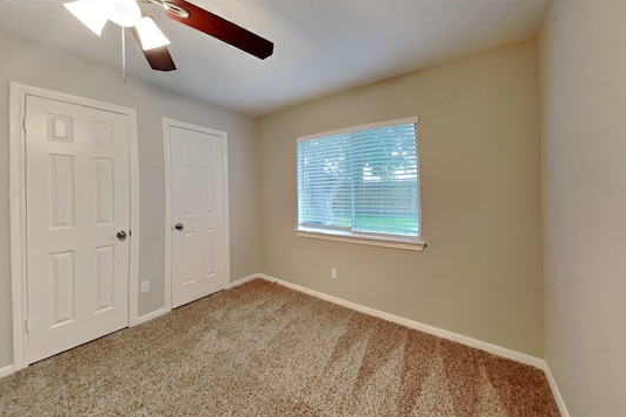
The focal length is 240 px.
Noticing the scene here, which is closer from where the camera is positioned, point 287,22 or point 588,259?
point 588,259

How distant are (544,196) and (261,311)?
259 centimetres

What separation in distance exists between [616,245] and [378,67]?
1.88m

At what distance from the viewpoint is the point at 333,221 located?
2.83m

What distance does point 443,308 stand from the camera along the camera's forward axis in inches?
82.2

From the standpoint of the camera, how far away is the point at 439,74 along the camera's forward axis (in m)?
1.96

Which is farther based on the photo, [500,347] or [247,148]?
[247,148]

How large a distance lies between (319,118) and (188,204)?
1.79 meters

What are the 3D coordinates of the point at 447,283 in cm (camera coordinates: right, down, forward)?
(115, 62, 205)

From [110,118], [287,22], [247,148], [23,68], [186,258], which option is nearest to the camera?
[287,22]

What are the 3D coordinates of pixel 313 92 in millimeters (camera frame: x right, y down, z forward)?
(17, -1279, 2587)

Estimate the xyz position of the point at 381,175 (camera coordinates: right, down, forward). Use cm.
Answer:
(69, -34, 236)

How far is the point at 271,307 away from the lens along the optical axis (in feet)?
8.81

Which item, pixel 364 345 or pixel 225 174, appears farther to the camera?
pixel 225 174

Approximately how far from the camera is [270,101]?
2.81 meters

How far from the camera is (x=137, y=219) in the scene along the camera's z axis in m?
2.40

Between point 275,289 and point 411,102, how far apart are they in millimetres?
2623

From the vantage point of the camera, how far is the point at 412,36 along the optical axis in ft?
5.28

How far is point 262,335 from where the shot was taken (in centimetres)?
219

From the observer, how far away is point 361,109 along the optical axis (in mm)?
2434

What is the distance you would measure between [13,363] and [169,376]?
3.68ft

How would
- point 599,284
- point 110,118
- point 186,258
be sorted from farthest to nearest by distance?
point 186,258 > point 110,118 > point 599,284

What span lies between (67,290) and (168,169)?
1.27 meters
